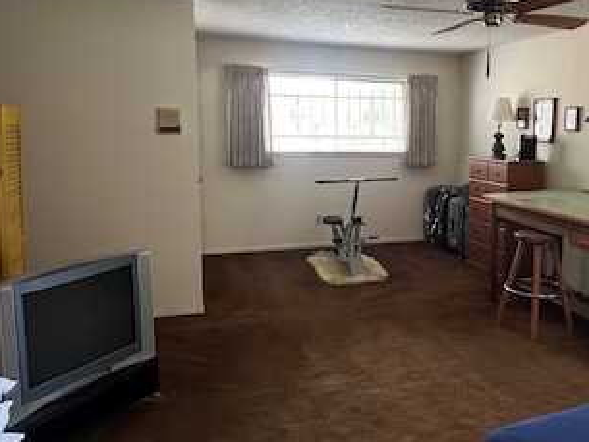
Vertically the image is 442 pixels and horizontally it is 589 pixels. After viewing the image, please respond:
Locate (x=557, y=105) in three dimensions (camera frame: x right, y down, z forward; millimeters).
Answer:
(2414, -1070, 4731)

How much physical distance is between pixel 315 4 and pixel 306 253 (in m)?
2.94

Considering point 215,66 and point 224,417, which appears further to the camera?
point 215,66

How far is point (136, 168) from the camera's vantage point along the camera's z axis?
13.8 ft

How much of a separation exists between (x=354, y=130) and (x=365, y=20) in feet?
7.01

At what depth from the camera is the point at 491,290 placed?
176 inches

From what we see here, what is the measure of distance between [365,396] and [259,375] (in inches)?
26.1

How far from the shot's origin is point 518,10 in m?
2.77

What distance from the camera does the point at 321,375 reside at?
3.32 m

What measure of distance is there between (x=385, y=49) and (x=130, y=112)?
10.8 ft

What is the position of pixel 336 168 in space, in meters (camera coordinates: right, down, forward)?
(0.53, -0.62, 6.55)

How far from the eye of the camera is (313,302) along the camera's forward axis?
4.64 m

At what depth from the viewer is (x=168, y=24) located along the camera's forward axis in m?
4.04

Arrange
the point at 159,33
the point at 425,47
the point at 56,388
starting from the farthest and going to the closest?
the point at 425,47, the point at 159,33, the point at 56,388

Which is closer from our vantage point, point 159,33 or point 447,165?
point 159,33

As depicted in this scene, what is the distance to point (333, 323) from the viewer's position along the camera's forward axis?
13.6 ft

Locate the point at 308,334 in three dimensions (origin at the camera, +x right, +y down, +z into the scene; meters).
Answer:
(0.12, 0.78, 3.94)

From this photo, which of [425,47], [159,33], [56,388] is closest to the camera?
[56,388]

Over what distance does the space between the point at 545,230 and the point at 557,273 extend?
343 mm

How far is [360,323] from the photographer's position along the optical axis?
411 cm

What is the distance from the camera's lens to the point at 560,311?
4.16 metres

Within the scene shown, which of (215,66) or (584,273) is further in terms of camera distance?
(215,66)

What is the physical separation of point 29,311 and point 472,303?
3.11m
